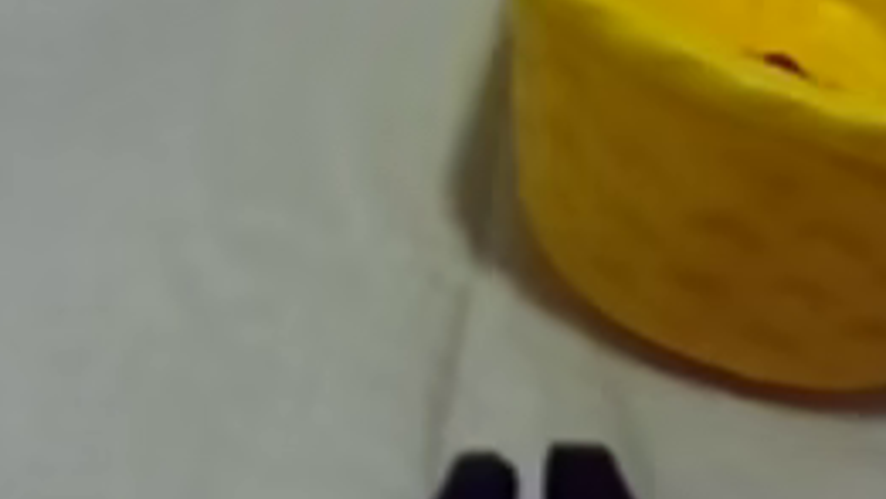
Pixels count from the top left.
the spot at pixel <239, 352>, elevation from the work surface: 0 mm.
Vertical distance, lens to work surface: 271 mm.
